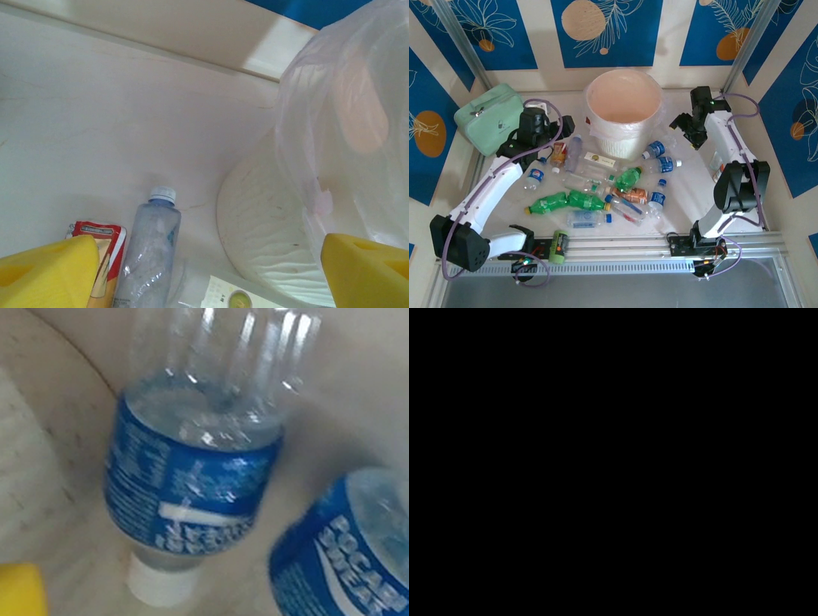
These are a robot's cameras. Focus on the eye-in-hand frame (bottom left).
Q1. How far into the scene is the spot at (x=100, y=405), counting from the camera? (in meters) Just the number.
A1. 0.263

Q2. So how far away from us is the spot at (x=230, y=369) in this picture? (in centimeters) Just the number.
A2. 24.6

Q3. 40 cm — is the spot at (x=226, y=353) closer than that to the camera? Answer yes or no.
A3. yes

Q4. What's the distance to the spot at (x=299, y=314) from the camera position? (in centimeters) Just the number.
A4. 22.5

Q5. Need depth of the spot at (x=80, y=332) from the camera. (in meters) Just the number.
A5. 0.270

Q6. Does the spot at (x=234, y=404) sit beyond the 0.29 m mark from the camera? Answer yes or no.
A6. no

